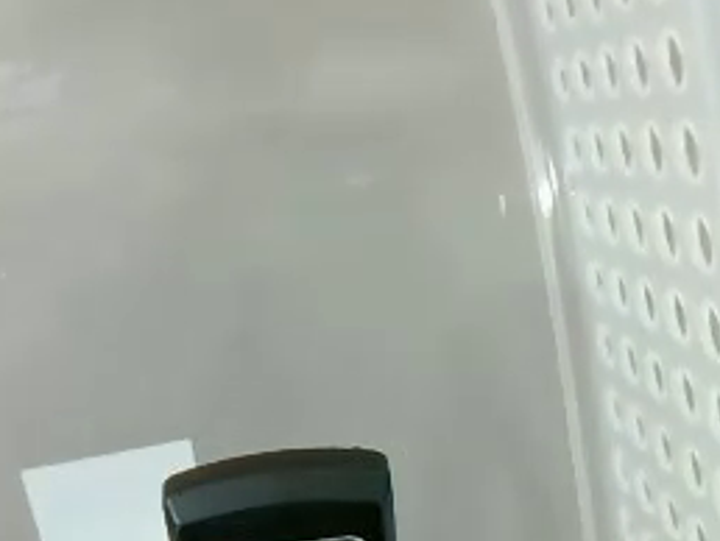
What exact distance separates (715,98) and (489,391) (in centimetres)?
8.8

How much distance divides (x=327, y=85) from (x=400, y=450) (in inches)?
2.78

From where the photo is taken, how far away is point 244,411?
19.1 centimetres

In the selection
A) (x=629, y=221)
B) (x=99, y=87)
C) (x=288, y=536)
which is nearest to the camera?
(x=288, y=536)

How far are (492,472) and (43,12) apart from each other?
122mm

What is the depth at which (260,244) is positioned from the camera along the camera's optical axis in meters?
0.187

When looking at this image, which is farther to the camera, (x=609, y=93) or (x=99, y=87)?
(x=99, y=87)

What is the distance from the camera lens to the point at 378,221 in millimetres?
187

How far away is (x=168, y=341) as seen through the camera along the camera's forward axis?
0.617ft

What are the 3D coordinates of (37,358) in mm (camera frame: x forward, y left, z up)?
(187, 61, -16)

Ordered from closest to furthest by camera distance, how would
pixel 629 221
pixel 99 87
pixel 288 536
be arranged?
1. pixel 288 536
2. pixel 629 221
3. pixel 99 87

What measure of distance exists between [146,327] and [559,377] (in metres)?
0.080

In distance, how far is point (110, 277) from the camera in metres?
0.186

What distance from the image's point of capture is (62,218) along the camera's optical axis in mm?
183

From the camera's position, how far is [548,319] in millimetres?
192

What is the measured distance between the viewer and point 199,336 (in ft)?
0.618

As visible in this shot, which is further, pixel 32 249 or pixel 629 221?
pixel 32 249

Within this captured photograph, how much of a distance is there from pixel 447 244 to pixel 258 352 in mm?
41

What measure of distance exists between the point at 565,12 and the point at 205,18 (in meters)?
0.064

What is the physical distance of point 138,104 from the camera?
181 mm

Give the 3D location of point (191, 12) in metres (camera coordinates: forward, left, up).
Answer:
(0.179, 0.029, 0.047)

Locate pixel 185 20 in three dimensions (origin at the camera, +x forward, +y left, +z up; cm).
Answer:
(17.9, 3.1, 4.6)

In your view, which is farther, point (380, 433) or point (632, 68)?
point (380, 433)
